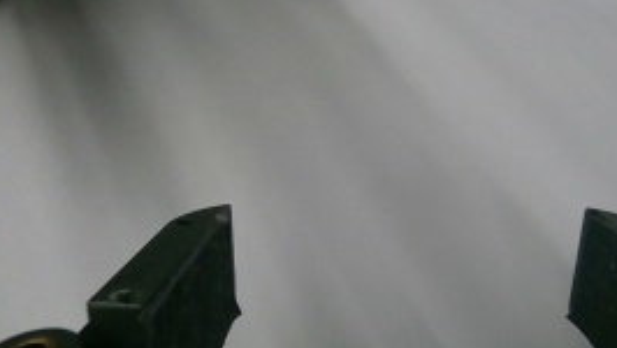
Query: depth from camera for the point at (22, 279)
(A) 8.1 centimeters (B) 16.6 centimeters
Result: B
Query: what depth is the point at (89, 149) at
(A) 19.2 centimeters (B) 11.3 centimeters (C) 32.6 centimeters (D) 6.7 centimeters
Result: A
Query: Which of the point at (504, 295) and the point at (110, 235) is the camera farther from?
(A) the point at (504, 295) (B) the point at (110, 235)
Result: B
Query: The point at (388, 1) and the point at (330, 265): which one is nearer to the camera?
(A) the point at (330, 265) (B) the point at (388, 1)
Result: A
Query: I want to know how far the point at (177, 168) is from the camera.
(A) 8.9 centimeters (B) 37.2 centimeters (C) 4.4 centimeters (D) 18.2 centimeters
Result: D
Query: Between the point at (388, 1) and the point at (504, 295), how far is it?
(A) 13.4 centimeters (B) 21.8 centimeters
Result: A
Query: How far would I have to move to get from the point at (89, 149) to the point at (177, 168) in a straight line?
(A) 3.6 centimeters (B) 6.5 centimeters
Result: A
